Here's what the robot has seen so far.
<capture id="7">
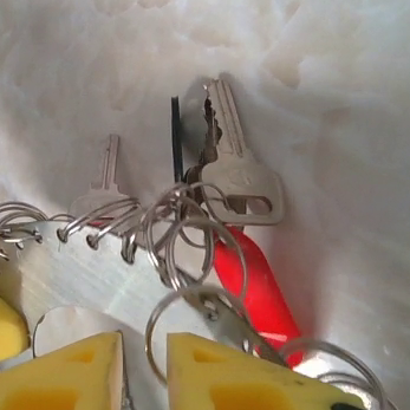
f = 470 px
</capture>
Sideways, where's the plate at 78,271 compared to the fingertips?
1.8 centimetres left

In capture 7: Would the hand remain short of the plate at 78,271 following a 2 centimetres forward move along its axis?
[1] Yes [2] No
[1]

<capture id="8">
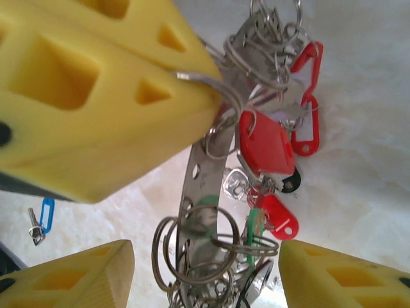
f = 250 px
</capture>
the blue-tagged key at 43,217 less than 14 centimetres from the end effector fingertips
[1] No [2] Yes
[1]

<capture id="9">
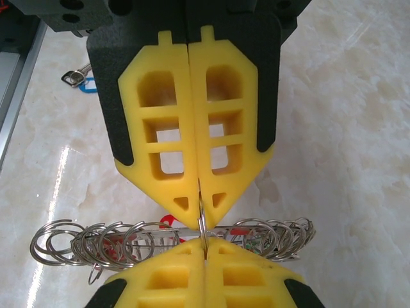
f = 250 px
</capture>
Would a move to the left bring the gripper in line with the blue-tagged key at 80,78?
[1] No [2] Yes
[2]

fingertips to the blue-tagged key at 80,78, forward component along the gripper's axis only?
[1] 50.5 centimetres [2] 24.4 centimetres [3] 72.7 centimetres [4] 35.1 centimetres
[2]

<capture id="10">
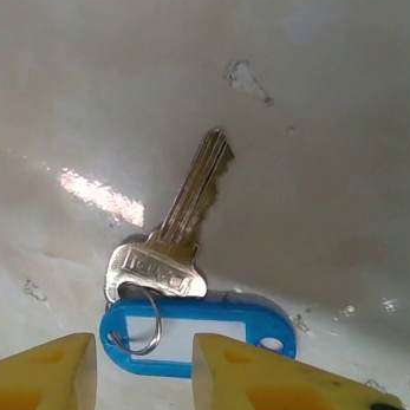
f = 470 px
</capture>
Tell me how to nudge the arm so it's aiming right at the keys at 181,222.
0.9 centimetres right and 1.5 centimetres up

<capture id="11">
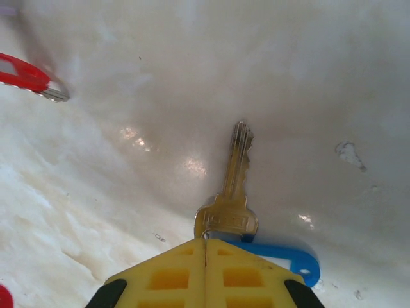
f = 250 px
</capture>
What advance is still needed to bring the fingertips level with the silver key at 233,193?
1.3 centimetres

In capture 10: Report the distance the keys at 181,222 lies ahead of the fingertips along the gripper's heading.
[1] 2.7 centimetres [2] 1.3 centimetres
[1]

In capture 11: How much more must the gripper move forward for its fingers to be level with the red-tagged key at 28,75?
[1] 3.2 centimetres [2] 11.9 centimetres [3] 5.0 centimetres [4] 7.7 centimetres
[1]

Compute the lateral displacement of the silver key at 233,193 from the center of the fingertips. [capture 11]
1.1 centimetres right

